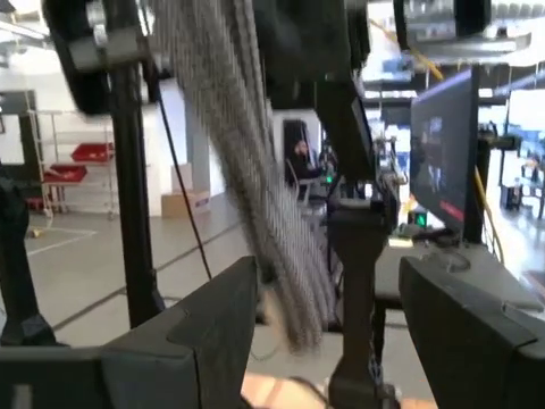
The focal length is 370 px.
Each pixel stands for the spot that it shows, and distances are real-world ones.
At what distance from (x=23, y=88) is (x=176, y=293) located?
12.523ft

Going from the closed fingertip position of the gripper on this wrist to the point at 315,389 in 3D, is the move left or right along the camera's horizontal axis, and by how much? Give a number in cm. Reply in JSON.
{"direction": "right", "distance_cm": 7.0}

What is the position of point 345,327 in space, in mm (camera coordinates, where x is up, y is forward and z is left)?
(-175, 517, -104)

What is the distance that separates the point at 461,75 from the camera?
0.78m

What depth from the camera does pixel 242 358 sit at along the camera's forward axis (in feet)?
0.29

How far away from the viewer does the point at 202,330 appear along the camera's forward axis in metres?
0.06

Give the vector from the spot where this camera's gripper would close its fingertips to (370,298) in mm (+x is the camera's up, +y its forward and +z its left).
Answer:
(-109, 389, -117)

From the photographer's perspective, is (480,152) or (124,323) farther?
(124,323)

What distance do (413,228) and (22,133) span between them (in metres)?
5.52

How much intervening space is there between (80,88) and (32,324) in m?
0.68

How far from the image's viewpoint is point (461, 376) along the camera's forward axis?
72 millimetres

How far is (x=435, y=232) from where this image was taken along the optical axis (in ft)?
4.17

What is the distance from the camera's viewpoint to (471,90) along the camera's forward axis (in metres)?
0.73

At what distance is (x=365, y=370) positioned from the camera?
0.52 meters

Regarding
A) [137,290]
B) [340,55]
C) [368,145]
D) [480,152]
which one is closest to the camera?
[340,55]

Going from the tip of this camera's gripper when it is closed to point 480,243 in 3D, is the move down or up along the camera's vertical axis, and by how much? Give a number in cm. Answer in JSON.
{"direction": "down", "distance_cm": 11.9}

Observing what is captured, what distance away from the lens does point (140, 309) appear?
614 millimetres

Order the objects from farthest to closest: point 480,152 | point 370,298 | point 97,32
point 480,152
point 370,298
point 97,32

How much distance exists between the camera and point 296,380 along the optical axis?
77.8 cm

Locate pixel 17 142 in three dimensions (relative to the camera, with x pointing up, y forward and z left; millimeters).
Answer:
(827, 5143, 3397)

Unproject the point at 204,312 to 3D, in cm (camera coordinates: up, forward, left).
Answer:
(-2.1, 7.1, 1.3)

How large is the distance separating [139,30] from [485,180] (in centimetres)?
120.8

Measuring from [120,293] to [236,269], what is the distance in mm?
3475

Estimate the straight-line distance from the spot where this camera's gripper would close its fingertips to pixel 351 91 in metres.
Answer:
0.24

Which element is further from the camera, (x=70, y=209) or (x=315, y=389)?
(x=70, y=209)

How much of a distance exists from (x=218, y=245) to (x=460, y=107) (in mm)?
3872

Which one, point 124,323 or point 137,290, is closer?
point 137,290
